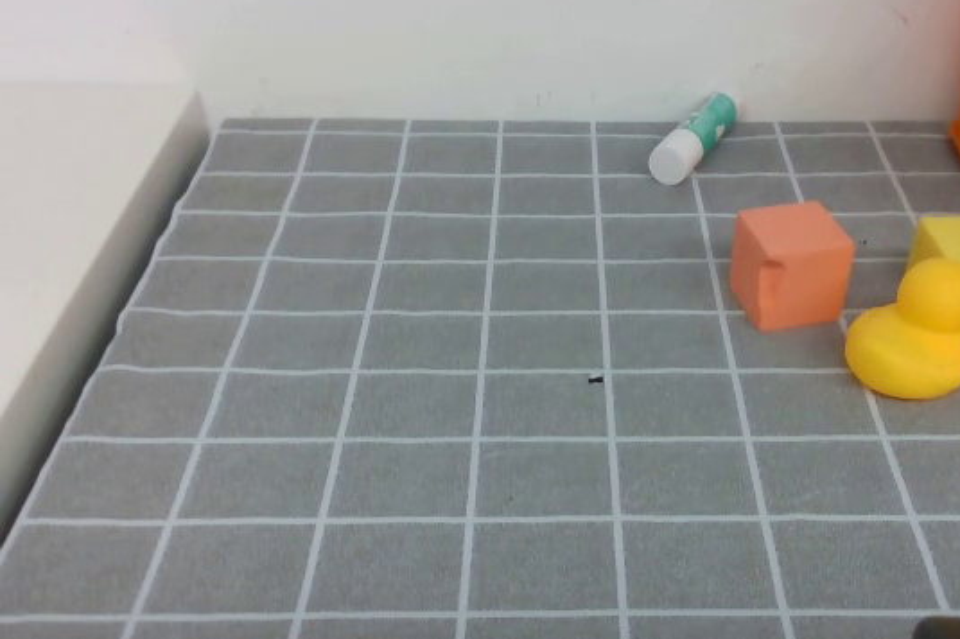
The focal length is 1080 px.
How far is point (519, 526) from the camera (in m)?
0.36
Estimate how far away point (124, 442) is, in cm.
39.6
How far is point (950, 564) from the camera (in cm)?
35.3
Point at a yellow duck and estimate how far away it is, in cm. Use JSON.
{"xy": [910, 349], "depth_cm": 40.4}
